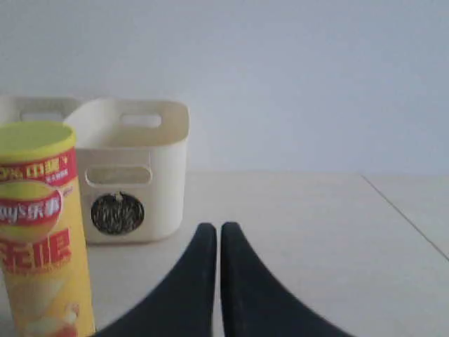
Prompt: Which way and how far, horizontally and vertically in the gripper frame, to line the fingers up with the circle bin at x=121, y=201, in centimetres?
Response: left: 12.8 and down: 14.0

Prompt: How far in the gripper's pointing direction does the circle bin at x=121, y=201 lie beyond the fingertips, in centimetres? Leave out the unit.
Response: 29.6

